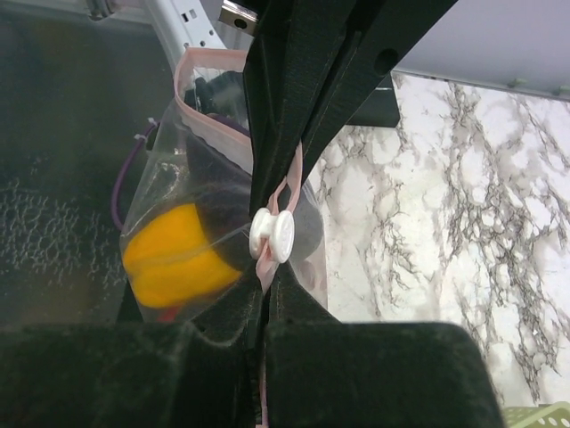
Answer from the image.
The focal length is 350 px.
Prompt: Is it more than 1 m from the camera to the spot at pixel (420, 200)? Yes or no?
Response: No

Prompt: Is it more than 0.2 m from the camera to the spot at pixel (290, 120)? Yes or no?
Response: No

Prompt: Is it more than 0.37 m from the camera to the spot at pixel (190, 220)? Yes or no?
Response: No

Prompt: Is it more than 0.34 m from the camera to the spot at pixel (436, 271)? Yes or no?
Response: Yes

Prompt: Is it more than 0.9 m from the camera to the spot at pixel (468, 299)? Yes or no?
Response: No

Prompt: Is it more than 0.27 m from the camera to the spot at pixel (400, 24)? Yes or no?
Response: No

